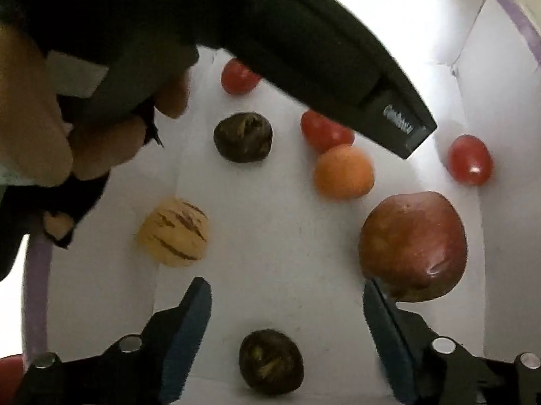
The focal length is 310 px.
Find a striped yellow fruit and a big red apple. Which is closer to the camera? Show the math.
Striped yellow fruit: at (173, 230), depth ≈ 16.7 cm
Big red apple: at (413, 245), depth ≈ 14.0 cm
Comparison: 14.0 < 16.7
Closer: big red apple
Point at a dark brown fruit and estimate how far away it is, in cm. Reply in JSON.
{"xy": [270, 361], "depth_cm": 15.4}
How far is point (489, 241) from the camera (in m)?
0.188
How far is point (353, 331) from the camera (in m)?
0.181
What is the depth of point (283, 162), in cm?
21.9
